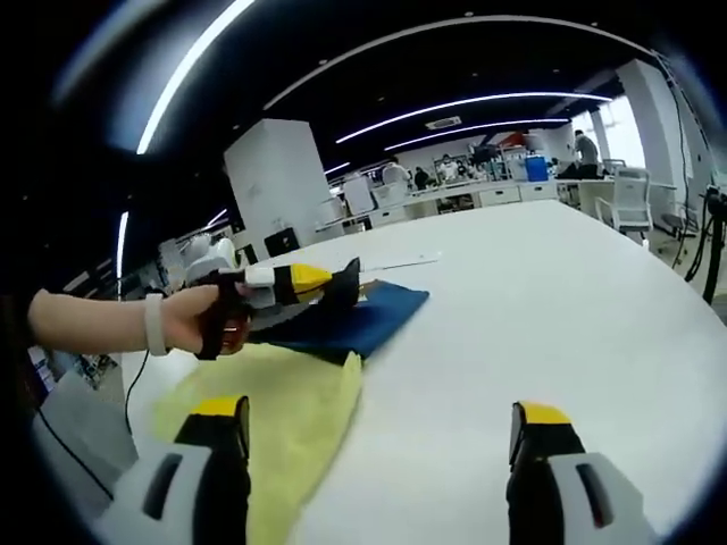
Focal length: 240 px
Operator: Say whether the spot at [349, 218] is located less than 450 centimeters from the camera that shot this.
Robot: Yep.
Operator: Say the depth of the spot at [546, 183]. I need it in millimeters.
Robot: Approximately 1629 millimeters.
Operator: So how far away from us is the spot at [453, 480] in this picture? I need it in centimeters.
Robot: Approximately 10.1 centimeters.
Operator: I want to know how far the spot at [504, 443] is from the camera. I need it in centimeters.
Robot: Approximately 11.0 centimeters.
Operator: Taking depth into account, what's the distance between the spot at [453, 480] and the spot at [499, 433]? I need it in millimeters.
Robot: Approximately 43 millimeters.
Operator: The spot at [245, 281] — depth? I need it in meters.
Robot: Approximately 0.222 meters.
